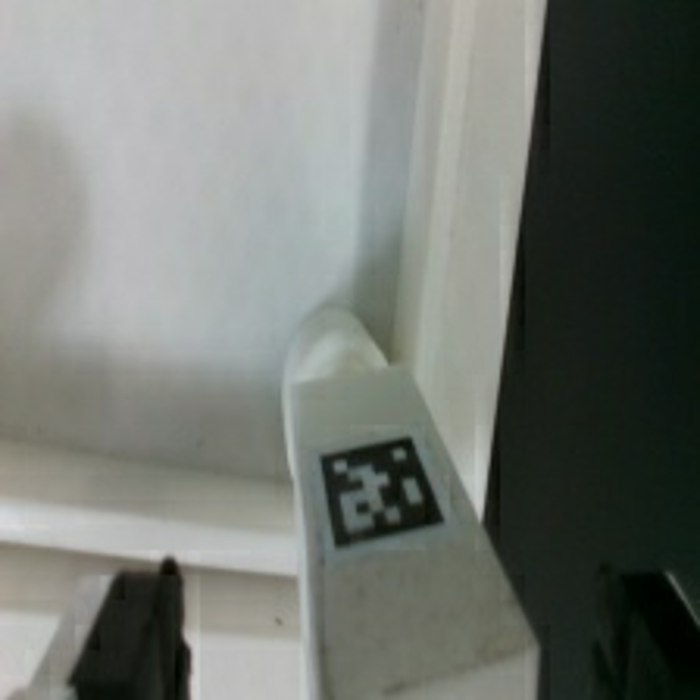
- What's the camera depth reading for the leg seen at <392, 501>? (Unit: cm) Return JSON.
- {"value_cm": 9.4}
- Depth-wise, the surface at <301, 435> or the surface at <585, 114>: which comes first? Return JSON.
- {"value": "surface at <301, 435>"}
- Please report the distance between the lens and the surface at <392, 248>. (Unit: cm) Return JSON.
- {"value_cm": 16.6}
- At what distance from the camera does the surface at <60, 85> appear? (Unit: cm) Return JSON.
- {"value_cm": 14.1}
